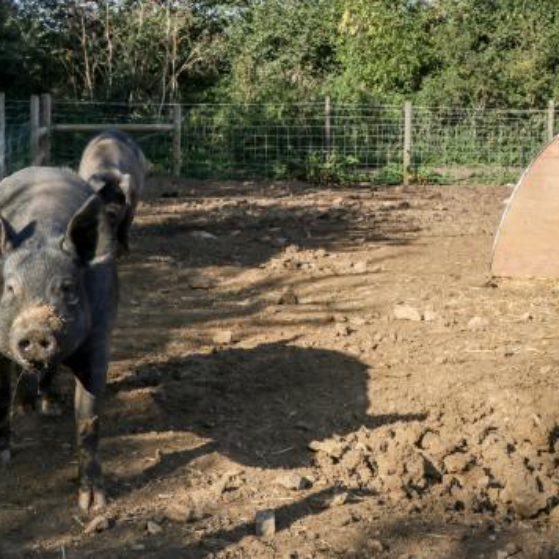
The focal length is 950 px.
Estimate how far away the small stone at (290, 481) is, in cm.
390.0
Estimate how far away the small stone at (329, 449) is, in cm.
428.9
